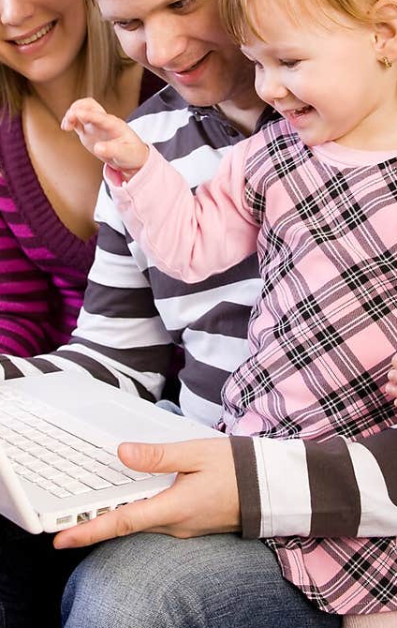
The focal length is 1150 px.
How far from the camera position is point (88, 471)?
1.02 m

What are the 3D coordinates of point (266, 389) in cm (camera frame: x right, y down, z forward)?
(6, 7, 111)

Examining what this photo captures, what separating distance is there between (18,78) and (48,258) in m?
0.29

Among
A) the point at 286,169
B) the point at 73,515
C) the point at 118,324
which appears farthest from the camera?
the point at 118,324

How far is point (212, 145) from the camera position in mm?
1334

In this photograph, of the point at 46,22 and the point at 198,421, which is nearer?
the point at 198,421

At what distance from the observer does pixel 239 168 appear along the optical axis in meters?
1.16

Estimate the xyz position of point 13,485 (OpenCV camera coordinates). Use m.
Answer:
(-0.14, 0.13, 0.87)

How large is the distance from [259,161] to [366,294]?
188 mm

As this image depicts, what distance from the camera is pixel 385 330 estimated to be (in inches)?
40.7

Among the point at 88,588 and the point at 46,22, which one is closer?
the point at 88,588

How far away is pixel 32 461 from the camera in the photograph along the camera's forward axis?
1.04 m

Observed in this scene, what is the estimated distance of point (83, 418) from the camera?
45.7 inches

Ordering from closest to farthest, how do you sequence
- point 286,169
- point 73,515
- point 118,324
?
point 73,515
point 286,169
point 118,324

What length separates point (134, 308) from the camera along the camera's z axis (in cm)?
145

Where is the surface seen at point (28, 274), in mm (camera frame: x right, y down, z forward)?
(-257, -60, 1723)

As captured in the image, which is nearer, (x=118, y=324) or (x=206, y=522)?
(x=206, y=522)

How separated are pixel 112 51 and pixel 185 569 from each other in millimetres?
900

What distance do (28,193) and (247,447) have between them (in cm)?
79

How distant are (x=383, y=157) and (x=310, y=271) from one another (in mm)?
124

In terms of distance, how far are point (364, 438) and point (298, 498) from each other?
0.32ft

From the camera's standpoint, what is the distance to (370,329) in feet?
3.40

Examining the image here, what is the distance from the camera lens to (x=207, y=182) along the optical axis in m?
1.19
